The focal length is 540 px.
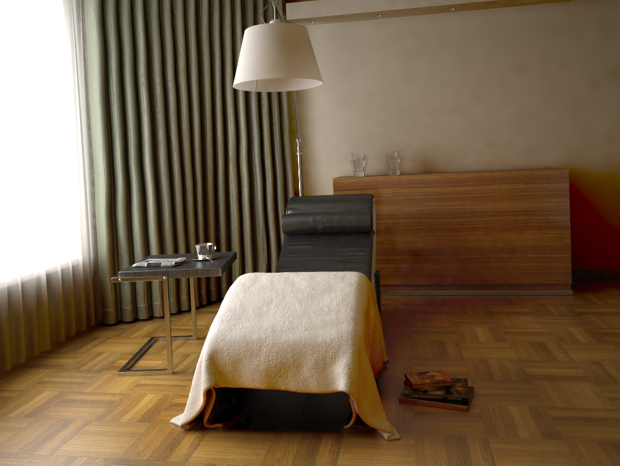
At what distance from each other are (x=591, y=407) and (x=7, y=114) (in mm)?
3028

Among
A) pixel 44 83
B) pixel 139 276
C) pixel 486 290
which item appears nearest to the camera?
pixel 139 276

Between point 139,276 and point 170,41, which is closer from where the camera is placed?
point 139,276

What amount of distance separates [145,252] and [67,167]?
755 millimetres

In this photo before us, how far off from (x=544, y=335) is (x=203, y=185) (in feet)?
8.13

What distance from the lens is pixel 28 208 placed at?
2903mm

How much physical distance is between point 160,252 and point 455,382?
7.34ft

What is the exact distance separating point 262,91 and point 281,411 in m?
1.59

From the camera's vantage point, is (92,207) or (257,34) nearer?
(257,34)

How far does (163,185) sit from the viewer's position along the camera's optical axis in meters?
3.71

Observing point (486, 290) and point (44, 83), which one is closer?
point (44, 83)

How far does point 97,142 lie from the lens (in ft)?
11.4

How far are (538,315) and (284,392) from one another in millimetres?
1828

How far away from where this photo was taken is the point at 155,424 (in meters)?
2.23

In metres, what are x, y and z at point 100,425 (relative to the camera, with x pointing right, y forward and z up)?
(-0.84, 2.25, -0.77)

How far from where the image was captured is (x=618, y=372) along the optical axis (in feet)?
8.28

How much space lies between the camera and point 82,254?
3477 millimetres

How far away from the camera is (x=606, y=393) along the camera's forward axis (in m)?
2.32

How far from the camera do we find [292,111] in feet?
14.7

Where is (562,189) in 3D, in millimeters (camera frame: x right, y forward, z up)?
(1779, 3779, 303)

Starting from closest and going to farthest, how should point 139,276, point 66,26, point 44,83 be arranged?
point 139,276, point 44,83, point 66,26

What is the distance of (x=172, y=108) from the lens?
370 cm

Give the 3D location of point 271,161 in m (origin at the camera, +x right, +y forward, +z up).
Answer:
(-0.30, 4.19, 0.56)
